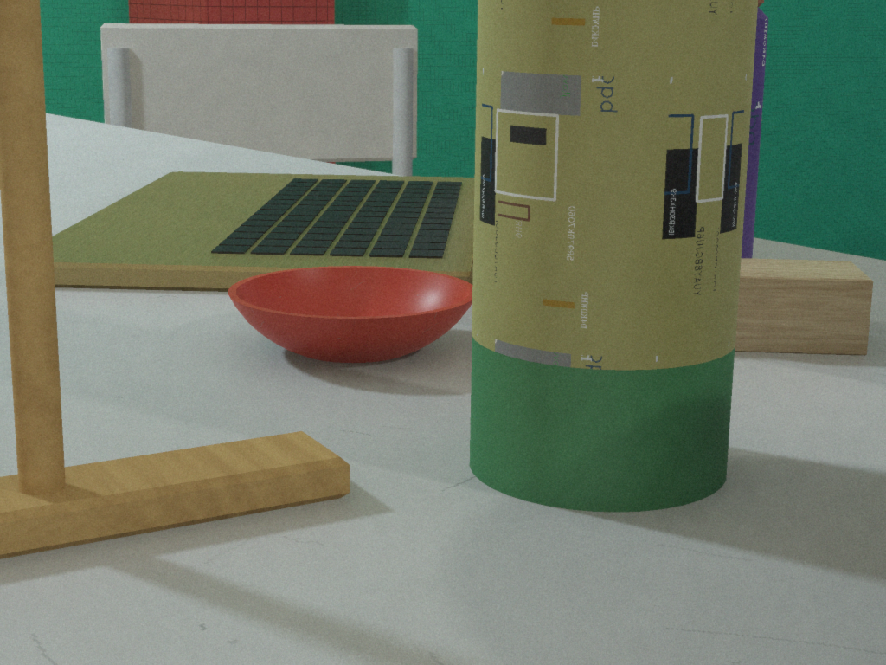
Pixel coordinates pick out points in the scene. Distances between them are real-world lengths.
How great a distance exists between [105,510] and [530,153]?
14.2 cm

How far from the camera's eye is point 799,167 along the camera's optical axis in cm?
411.6

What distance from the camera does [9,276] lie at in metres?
0.342

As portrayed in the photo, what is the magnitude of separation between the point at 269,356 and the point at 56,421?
18.6 cm

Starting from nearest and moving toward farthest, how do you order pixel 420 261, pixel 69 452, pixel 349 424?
pixel 69 452, pixel 349 424, pixel 420 261

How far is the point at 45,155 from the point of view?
1.109 ft

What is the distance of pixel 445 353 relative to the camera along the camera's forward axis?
543 millimetres

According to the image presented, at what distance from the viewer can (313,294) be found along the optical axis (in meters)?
0.579

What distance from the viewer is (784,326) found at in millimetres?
547

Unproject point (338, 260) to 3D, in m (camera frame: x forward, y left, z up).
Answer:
(0.661, 0.049, 0.034)

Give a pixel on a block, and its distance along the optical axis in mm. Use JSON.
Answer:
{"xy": [803, 307], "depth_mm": 545}

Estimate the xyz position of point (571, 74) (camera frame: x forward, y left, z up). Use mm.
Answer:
(356, -33, 65)

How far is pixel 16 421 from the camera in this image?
13.85 inches

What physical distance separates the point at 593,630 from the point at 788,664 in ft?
0.139

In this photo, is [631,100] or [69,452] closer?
[631,100]

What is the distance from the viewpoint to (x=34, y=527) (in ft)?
1.132

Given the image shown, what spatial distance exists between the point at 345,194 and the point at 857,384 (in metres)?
0.422

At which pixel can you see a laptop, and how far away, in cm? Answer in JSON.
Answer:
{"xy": [267, 229], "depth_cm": 73.7}

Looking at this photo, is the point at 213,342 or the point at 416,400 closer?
the point at 416,400
